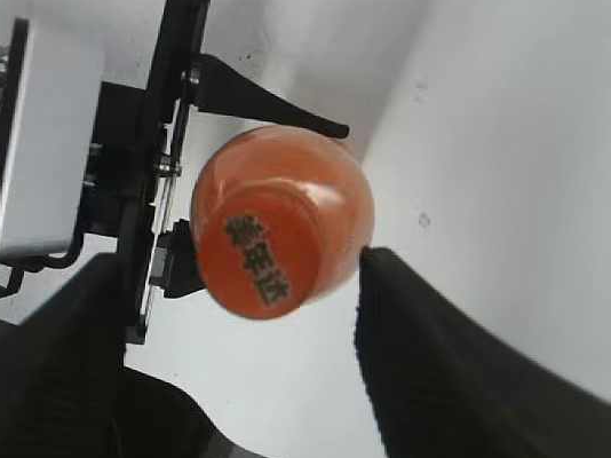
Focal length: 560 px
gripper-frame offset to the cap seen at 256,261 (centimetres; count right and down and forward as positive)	(0.3, -0.3, 0.8)
